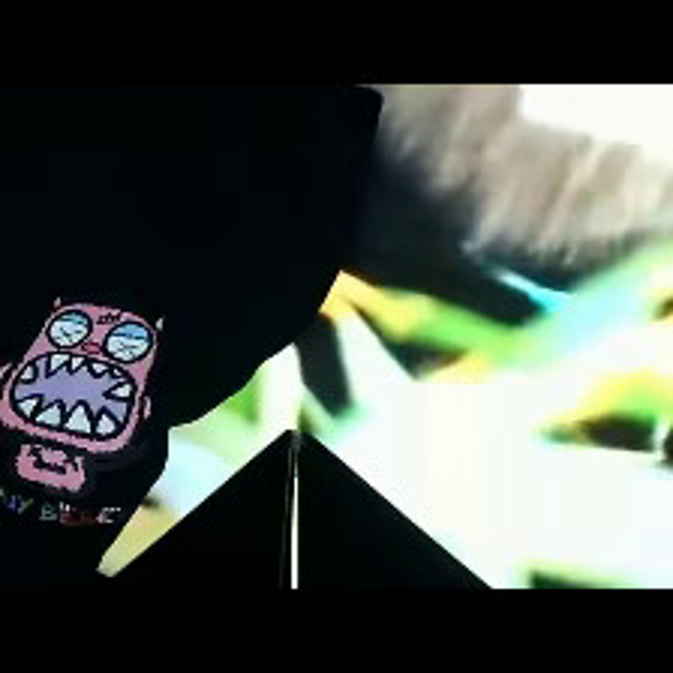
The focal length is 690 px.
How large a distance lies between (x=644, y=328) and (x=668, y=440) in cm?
4.7

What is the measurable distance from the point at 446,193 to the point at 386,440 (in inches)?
4.55

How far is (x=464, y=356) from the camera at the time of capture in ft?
1.020

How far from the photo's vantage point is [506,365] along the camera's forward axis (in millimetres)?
306

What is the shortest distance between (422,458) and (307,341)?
3.04 inches

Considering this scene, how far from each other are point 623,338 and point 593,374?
1.9 cm

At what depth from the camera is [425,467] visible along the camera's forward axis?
1.037 ft

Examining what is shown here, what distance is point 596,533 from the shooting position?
0.970 ft

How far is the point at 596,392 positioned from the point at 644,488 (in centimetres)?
4.4

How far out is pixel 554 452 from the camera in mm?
300

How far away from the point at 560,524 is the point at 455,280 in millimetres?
116

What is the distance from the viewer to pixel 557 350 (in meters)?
0.299

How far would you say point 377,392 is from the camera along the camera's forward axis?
0.323 metres

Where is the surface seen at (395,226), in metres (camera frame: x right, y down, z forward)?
(0.048, -0.068, 0.318)

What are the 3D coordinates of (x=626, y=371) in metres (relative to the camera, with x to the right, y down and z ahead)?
(0.142, -0.001, 0.292)

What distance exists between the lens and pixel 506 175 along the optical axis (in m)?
0.302

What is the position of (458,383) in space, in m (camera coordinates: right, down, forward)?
(0.075, 0.005, 0.312)

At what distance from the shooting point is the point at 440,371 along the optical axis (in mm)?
314
